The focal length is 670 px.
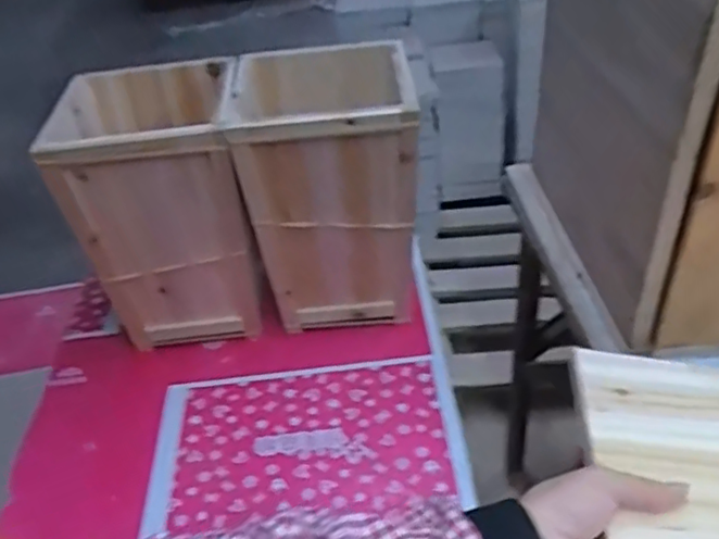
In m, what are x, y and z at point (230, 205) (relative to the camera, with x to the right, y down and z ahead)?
(-0.180, -0.089, 0.939)

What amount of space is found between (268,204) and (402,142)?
0.206 meters

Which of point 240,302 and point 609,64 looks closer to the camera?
point 609,64

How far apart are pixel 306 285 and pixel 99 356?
1.250 feet

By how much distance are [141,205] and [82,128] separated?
8.21 inches

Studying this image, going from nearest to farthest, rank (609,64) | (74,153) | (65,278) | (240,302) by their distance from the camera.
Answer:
(609,64) → (74,153) → (240,302) → (65,278)

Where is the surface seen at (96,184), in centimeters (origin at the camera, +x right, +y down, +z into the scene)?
(-35.1, -11.3, 89.5)

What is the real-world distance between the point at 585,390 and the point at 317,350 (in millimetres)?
584

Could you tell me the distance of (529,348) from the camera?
1116mm

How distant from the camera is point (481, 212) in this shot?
1.837 metres

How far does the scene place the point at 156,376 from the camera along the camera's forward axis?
3.426 feet

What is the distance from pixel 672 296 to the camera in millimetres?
590

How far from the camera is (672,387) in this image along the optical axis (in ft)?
1.753

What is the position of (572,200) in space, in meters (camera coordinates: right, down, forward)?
(0.247, -0.080, 0.778)

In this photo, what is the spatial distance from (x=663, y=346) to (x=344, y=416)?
47.1 cm

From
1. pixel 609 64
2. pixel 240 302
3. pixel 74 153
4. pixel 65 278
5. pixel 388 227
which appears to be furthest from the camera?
pixel 65 278

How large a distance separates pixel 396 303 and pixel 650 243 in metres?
0.531

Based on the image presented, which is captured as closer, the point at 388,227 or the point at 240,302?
the point at 388,227

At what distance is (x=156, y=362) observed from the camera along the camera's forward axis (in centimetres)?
106.8

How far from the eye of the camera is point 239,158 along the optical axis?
0.849 metres

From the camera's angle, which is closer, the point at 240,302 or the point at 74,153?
the point at 74,153

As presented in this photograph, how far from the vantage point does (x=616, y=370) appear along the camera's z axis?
539 mm

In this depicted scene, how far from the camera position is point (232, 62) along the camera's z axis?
3.321 feet
